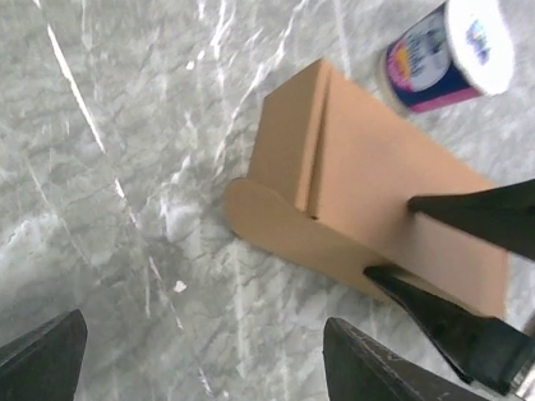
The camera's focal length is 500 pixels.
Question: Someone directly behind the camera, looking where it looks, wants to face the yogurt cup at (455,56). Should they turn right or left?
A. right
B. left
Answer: A.

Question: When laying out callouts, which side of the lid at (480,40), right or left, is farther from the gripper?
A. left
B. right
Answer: B.

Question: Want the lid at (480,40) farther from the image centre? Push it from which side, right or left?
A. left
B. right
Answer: A.

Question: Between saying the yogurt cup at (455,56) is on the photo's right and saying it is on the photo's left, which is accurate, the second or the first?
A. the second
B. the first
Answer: B.

